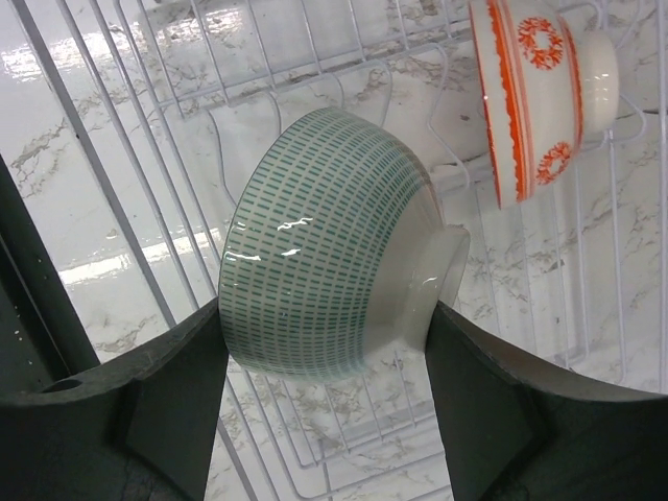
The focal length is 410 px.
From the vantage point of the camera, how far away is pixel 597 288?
0.36 m

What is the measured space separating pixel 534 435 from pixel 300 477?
0.36m

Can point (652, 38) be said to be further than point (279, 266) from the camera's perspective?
Yes

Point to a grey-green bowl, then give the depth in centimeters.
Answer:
(314,252), 11.9 centimeters

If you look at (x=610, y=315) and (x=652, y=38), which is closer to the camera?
(x=652, y=38)

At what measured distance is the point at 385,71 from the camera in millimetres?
285

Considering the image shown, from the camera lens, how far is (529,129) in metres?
0.18

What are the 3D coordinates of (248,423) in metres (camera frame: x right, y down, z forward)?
(-0.071, 0.147, 0.348)

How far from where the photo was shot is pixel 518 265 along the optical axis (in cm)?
34.5

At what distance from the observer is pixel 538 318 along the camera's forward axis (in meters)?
0.36

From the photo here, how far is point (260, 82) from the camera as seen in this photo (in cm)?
27.5

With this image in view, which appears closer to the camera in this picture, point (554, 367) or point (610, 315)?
point (554, 367)

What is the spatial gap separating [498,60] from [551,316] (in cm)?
26.8

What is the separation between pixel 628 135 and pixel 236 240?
1.154ft

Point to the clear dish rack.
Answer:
(137, 137)

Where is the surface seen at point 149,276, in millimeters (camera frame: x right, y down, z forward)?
(-134, 18, 299)

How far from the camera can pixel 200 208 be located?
0.29 metres

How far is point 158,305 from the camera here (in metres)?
0.31

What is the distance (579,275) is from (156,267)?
353mm
